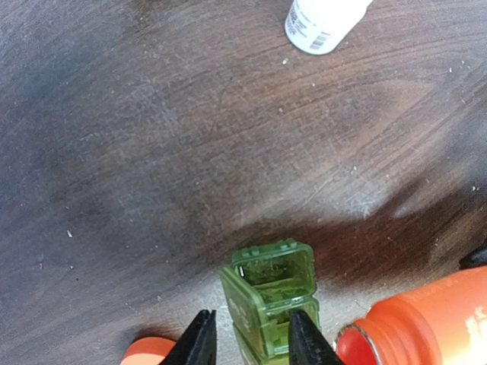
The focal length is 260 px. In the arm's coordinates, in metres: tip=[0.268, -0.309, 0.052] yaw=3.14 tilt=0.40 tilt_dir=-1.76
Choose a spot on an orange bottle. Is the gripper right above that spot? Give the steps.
Orange bottle: at (431, 325)
Going straight down, the gripper lands at: (252, 322)
Offset right in the image ≈ 0.059 m
Offset up in the image ≈ 0.007 m
Image right, in the arm's axes = (cos(yaw), sin(yaw)) = (cos(3.14), sin(3.14)) = (-1.000, 0.002)
Image up, in the arm's axes = (-sin(yaw), cos(yaw)) = (-0.002, -1.000)
Move = offset right × image right + offset up × image up = 0.059 × (-1.000, 0.002) + 0.007 × (-0.002, -1.000) = (-0.059, -0.007) m
Goal = tip + move = (0.268, -0.309) + (-0.059, -0.007) = (0.209, -0.316) m
Length of the move = √((-0.059)² + (-0.007)²) = 0.059 m
Lined up (within 0.02 m)? 0.059 ≥ 0.02, so no
